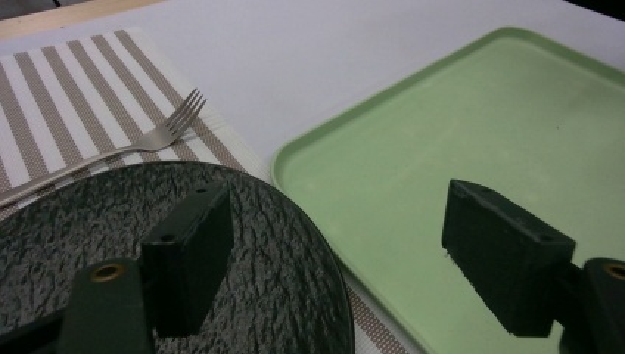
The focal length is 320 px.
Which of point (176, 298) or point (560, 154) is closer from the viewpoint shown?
point (176, 298)

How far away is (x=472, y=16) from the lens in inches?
16.92

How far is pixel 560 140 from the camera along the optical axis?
0.28 meters

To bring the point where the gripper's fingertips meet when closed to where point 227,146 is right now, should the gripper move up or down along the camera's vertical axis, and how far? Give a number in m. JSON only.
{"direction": "up", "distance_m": 0.032}

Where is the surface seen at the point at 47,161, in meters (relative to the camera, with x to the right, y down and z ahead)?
(-0.198, -0.012, 0.237)

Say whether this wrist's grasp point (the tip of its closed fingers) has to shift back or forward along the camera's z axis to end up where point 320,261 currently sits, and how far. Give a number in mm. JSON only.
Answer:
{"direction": "forward", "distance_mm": 65}

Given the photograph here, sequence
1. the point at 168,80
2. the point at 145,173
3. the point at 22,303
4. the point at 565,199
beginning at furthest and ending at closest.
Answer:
1. the point at 168,80
2. the point at 565,199
3. the point at 145,173
4. the point at 22,303

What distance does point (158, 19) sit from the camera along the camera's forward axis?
372 mm

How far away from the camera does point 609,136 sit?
28.9 cm

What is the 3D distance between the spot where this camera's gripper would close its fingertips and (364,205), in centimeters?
11.7

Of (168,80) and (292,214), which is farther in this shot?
(168,80)

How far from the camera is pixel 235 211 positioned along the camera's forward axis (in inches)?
7.93

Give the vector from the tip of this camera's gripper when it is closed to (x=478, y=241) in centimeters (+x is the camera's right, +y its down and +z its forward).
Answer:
(3.4, 0.9, -3.1)

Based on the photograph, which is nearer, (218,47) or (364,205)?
(364,205)

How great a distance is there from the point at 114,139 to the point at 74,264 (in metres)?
0.11

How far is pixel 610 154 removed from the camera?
0.28 m

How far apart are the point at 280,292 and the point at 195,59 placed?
0.857ft

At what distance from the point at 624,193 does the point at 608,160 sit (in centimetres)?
3.6

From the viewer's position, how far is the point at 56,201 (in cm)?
19.3

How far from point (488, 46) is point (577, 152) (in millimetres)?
166

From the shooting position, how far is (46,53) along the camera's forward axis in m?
0.32

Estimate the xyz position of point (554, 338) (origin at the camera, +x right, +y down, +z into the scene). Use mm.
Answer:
(138, 91, 180)

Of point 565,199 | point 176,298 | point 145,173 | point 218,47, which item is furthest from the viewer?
point 218,47

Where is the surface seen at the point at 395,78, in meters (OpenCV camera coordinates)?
(0.085, -0.101, 0.328)

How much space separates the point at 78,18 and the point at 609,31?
2.229ft

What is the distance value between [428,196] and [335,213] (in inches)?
2.81

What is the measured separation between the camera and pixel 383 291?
190 mm
